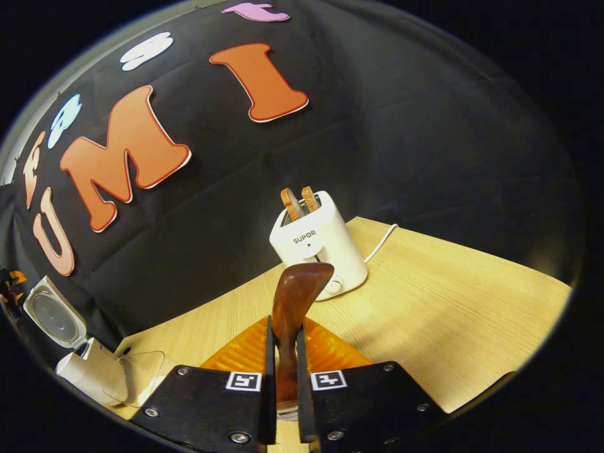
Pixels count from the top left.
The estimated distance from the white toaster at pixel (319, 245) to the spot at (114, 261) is 608 mm.
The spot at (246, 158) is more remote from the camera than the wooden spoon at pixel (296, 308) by 390 mm.
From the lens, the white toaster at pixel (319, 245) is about 343 mm away.
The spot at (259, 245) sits 585 mm from the camera.
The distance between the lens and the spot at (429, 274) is 323 mm.
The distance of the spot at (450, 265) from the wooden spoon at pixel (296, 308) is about 368 mm.
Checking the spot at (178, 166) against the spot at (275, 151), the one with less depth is the spot at (178, 166).
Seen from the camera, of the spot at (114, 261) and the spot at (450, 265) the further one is the spot at (114, 261).
